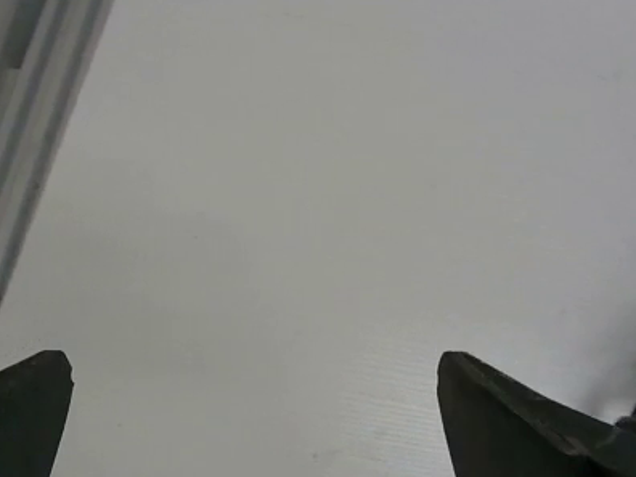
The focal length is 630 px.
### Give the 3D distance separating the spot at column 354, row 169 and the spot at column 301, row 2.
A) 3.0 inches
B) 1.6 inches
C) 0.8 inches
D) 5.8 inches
D

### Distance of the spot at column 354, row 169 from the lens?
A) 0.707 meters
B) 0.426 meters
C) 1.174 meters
B

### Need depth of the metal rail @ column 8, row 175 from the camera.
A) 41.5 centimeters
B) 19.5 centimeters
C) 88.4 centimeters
A

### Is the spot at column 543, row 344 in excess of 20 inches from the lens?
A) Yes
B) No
B

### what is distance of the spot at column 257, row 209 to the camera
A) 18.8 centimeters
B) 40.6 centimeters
B

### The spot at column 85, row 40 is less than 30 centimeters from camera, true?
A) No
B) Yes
A

